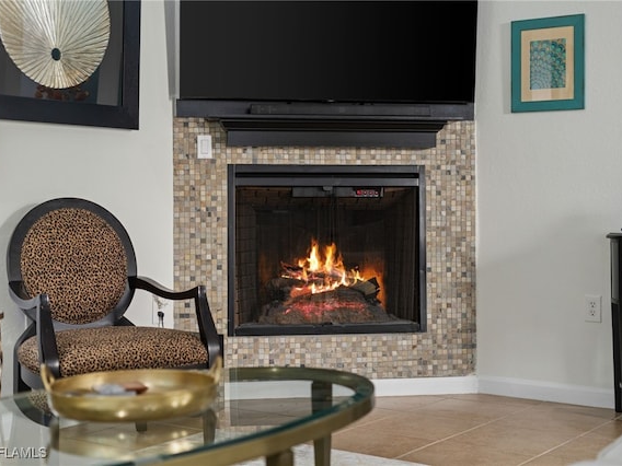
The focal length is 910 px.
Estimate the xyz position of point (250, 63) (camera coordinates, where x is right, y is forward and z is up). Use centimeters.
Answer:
(-28, 425, 79)

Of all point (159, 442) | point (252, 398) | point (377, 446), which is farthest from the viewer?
point (377, 446)

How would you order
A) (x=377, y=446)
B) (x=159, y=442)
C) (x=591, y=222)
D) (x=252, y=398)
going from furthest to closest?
(x=591, y=222)
(x=377, y=446)
(x=252, y=398)
(x=159, y=442)

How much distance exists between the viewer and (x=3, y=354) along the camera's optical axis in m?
3.74

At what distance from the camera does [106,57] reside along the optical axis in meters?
4.05

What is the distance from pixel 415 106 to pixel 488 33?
553mm

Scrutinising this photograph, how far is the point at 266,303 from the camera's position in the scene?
4437mm

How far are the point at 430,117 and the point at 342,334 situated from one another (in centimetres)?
113

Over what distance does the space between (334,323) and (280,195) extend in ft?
2.23

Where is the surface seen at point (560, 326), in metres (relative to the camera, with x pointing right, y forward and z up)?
(1.18, 4.30, -0.45)

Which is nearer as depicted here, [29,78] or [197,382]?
[197,382]

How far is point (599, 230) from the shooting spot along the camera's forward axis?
4.18 metres

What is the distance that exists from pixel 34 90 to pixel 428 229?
6.37ft

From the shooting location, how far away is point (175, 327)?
4293mm

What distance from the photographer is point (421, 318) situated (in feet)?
14.6

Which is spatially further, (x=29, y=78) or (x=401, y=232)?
(x=401, y=232)

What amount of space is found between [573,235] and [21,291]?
2474 mm

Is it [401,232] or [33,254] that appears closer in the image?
[33,254]

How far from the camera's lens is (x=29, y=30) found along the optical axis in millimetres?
3782

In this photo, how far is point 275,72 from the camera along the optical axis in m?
4.26

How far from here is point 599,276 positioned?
420 cm

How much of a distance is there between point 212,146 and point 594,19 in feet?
6.11

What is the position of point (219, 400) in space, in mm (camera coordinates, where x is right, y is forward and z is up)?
(-220, 2184, -404)
